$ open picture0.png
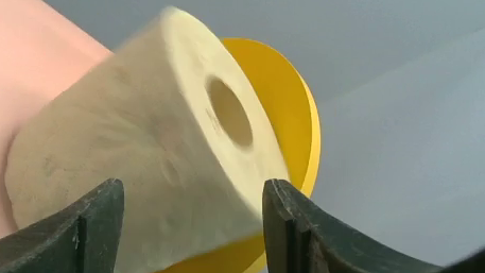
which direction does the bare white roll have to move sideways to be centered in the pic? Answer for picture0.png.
Right
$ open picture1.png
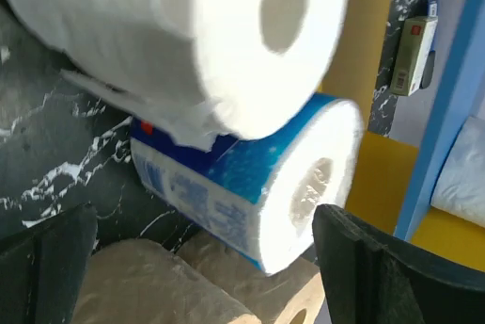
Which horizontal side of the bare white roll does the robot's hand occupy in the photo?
Left
